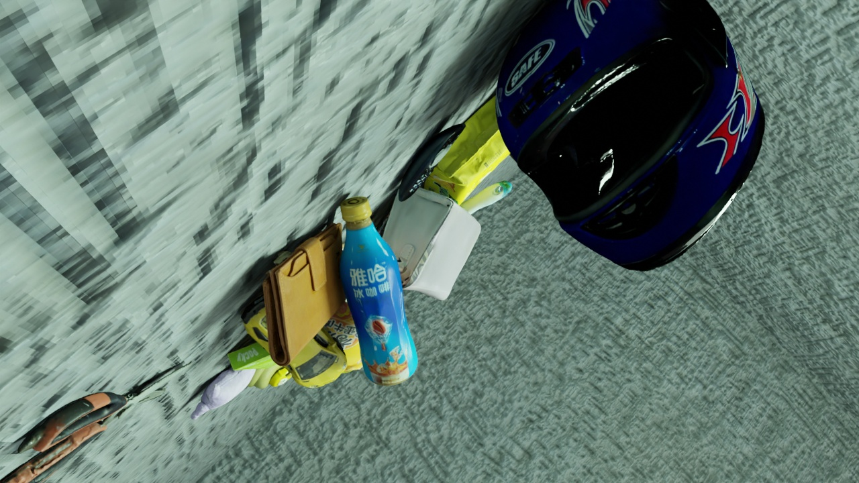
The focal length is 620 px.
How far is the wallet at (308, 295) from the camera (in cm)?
63.6
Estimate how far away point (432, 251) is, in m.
0.864
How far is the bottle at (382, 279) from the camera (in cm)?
67.9
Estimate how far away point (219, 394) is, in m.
0.869
